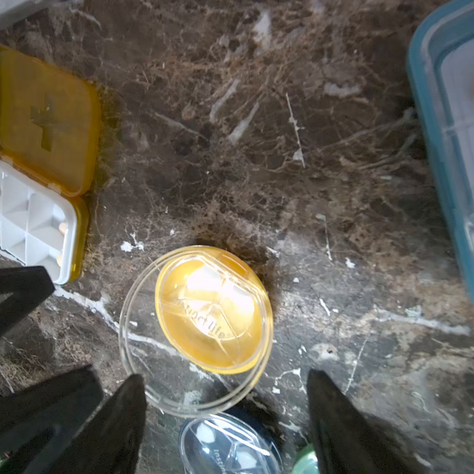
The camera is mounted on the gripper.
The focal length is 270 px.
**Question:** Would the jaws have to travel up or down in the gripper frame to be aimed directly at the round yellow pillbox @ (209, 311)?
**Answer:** Down.

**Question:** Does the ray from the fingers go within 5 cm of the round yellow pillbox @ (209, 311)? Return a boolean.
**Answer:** True

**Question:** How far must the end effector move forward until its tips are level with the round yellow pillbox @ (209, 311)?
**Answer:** 68 mm.

